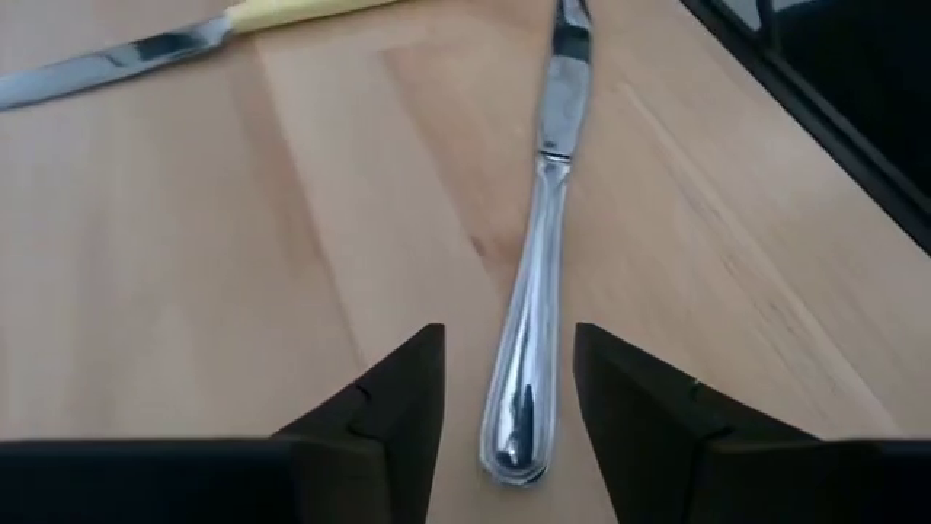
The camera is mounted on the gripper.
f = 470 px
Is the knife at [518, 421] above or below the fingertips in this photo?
below
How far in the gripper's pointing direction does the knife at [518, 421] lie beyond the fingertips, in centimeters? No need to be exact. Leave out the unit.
1
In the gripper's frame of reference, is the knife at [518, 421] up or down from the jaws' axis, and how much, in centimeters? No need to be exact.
down 3
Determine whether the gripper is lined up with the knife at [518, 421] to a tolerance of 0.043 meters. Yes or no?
yes
